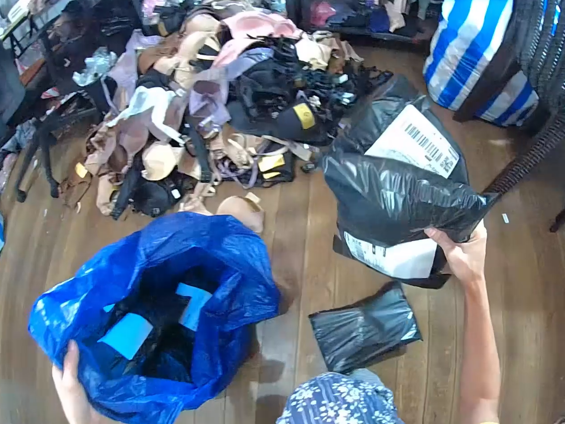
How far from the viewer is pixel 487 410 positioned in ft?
0.702

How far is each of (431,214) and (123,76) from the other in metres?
1.089

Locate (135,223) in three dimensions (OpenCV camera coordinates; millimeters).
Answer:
(-468, 32, 784)

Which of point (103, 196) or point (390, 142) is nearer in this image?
point (390, 142)

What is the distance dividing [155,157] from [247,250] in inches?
17.85

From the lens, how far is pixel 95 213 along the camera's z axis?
0.829 metres

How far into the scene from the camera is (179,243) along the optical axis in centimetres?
48.4

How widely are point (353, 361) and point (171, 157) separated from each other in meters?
0.724

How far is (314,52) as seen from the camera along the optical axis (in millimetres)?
849

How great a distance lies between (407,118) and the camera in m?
0.287

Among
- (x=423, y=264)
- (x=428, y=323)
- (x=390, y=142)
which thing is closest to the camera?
(x=390, y=142)

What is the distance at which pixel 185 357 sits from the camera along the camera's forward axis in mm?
507

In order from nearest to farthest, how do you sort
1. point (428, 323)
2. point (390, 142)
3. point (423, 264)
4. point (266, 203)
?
point (390, 142), point (423, 264), point (428, 323), point (266, 203)

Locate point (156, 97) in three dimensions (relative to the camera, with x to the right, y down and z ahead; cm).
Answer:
(-38.3, -34.3, 71.3)

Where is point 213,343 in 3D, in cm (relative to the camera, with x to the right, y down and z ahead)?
(-14.4, 26.3, 50.1)

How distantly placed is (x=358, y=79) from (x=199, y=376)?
3.334 ft

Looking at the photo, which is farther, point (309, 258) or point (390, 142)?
point (309, 258)

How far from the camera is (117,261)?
15.39 inches

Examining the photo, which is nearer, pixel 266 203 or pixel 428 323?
pixel 428 323

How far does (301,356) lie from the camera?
0.580 meters

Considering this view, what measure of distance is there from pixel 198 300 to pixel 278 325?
198 millimetres

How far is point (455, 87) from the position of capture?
0.753 m

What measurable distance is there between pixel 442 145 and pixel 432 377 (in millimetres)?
552
